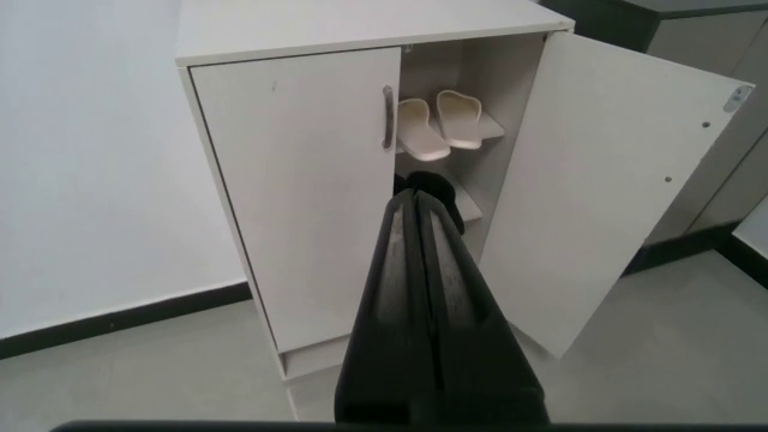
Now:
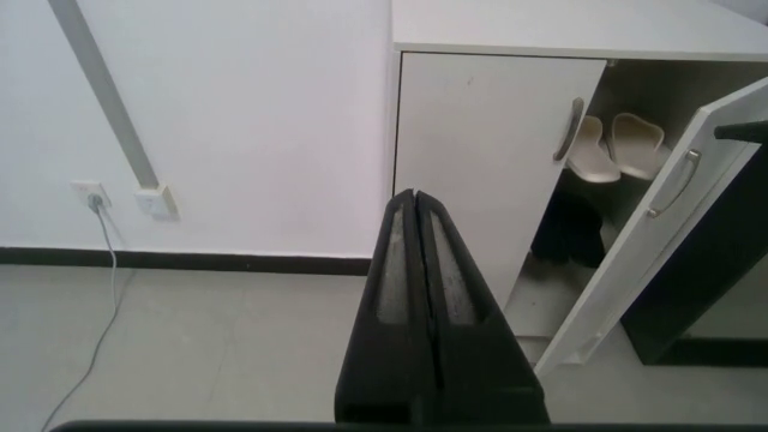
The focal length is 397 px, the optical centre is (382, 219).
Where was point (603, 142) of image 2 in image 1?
[433, 120]
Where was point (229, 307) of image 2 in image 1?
[98, 377]
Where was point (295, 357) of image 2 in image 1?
[189, 407]
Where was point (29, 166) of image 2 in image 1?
out of view
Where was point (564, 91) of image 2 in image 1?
[372, 81]
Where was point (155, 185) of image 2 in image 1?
out of view
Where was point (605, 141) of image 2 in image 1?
[435, 119]
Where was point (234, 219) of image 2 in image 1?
[77, 277]
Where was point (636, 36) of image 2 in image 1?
[424, 20]
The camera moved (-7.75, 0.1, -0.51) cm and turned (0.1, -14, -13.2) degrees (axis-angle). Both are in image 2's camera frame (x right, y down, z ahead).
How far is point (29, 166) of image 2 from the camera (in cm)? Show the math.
Same point in image 1: out of view, so can't triangulate
Depth by eye ≈ 89.0 cm
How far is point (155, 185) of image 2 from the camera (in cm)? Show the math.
Same point in image 1: out of view, so can't triangulate
Depth by eye ≈ 90.7 cm
